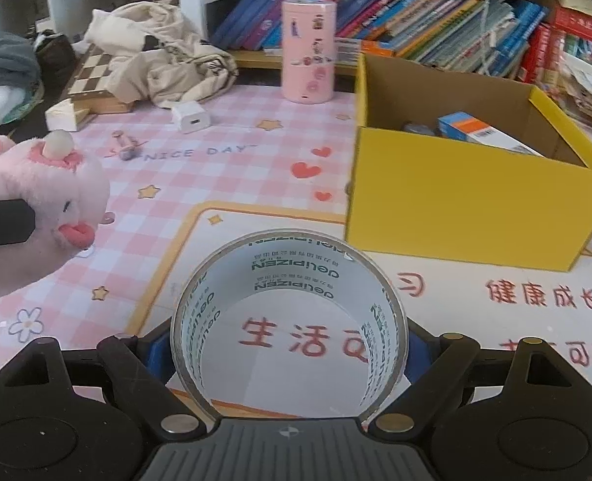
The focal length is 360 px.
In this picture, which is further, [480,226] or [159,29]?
[159,29]

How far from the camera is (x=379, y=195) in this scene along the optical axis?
281 millimetres

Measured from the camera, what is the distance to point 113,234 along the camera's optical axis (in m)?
0.339

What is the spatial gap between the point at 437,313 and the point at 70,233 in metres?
0.261

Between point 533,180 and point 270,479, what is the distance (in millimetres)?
286

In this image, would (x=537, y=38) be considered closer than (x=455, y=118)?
No

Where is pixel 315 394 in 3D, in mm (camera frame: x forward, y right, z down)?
(230, 14, 103)

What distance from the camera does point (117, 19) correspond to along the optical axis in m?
0.485

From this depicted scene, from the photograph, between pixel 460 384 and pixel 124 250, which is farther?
pixel 124 250

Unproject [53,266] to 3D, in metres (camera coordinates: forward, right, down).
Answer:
(0.141, -0.111, 0.013)

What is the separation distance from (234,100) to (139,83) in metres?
0.165

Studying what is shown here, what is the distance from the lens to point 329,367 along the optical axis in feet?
0.805

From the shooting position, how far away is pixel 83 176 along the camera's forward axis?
142 millimetres

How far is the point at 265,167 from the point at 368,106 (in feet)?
0.511

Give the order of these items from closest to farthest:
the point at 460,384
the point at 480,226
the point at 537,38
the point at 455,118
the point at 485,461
the point at 485,461
the point at 460,384
the point at 480,226
the point at 455,118
the point at 537,38

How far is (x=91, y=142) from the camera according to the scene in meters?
0.485

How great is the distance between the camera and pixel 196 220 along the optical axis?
13.96 inches

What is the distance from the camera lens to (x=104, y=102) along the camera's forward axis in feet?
1.742

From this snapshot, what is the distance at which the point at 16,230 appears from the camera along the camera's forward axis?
117 mm

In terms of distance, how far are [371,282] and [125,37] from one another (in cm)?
59.3

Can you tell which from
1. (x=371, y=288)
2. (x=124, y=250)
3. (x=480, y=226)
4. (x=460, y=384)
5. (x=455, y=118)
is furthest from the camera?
(x=455, y=118)

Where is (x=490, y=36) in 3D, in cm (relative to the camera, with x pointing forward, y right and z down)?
(54.7, 37.6, -38.5)

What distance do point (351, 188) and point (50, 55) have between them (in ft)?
2.111
